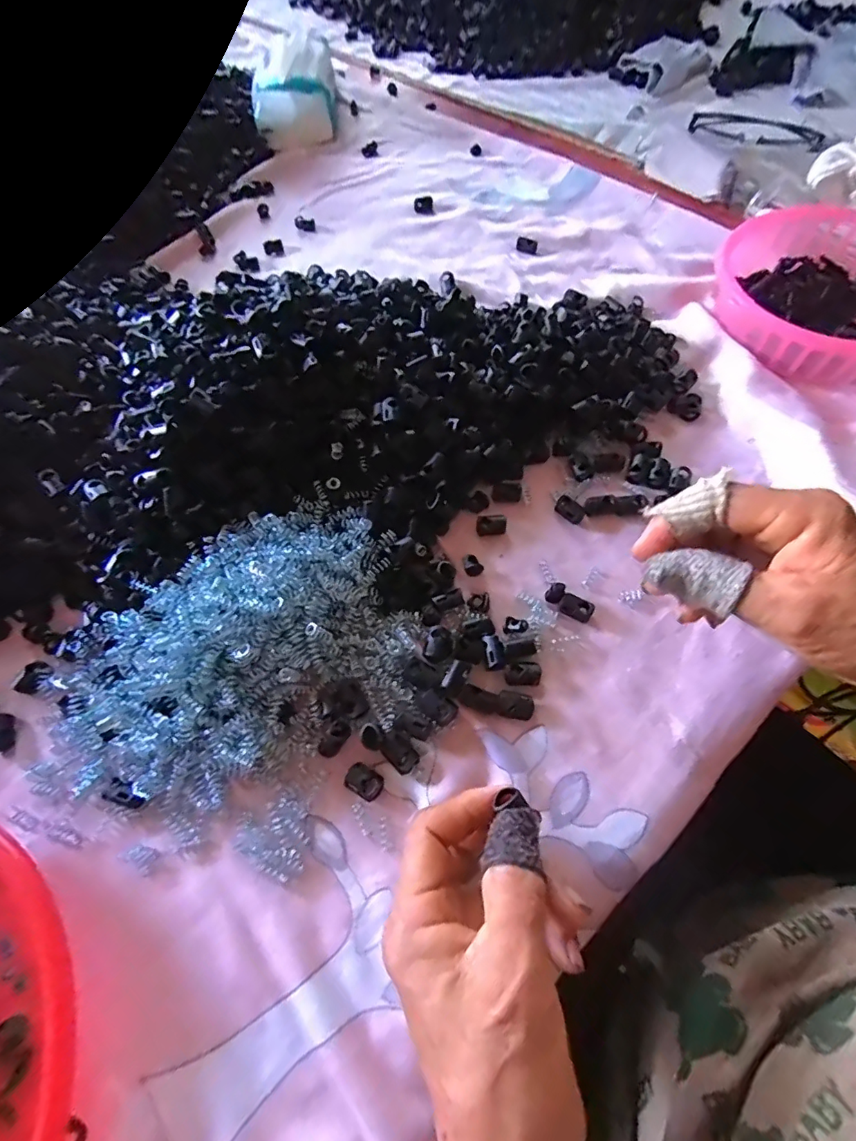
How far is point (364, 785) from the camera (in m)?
0.26
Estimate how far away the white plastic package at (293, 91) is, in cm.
60.4
